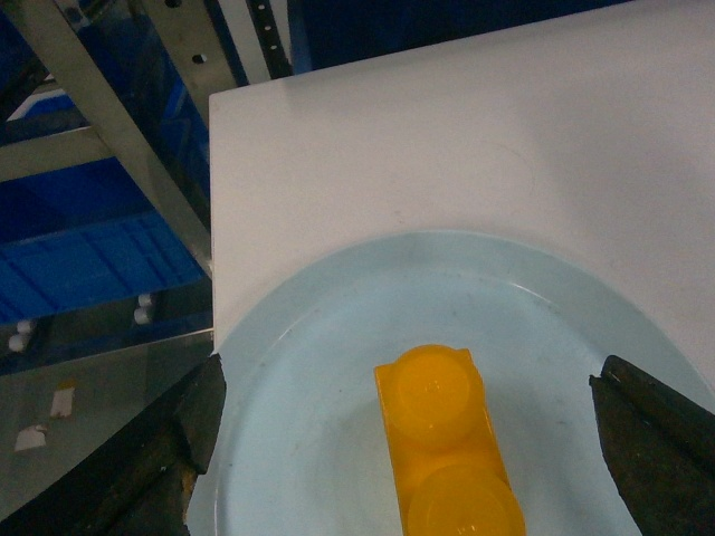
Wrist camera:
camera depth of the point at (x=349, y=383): 178 millimetres
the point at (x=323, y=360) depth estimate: 184 millimetres
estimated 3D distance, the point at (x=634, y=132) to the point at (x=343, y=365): 199 millimetres
